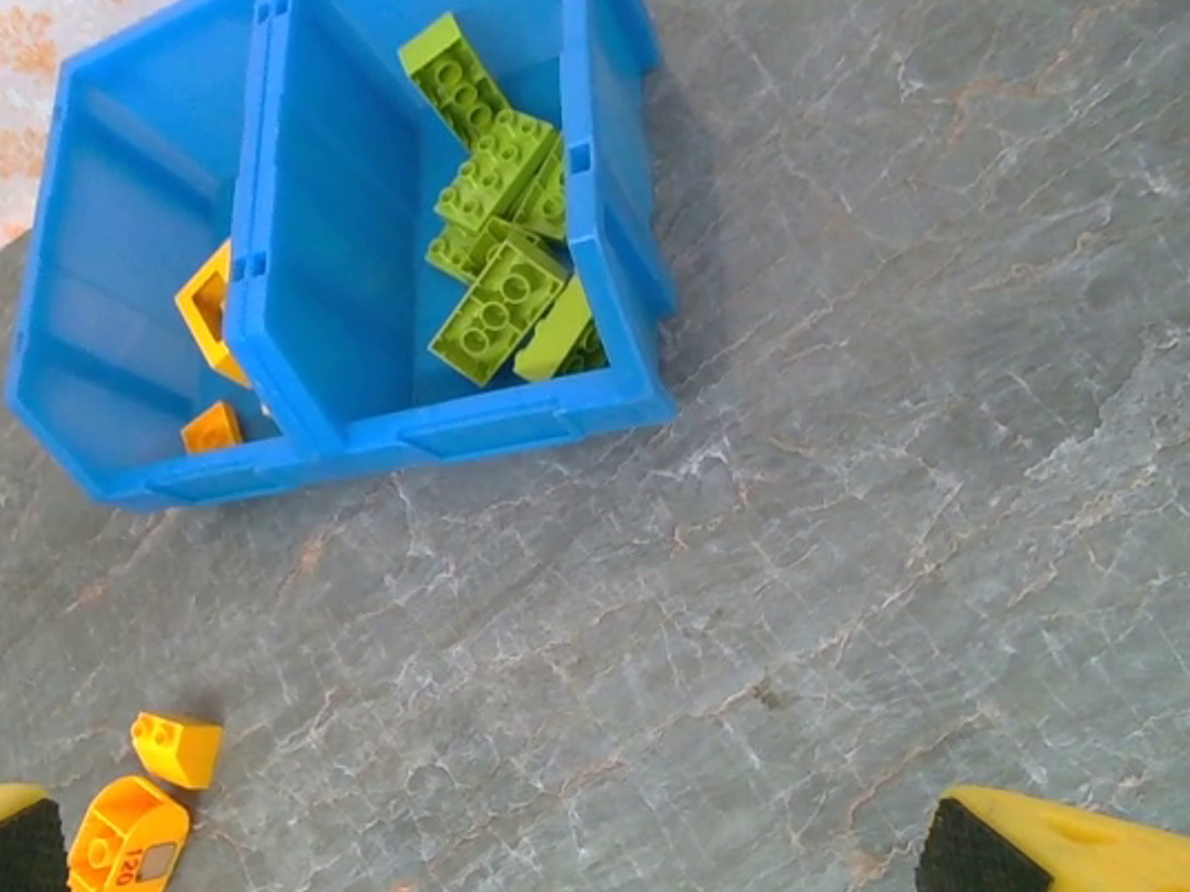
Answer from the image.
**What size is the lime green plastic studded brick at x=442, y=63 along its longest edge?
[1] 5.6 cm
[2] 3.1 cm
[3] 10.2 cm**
[1] 5.6 cm

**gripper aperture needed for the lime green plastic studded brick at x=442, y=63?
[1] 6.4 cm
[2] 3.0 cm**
[2] 3.0 cm

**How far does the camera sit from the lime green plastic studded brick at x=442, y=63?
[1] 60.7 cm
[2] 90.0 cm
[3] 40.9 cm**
[3] 40.9 cm

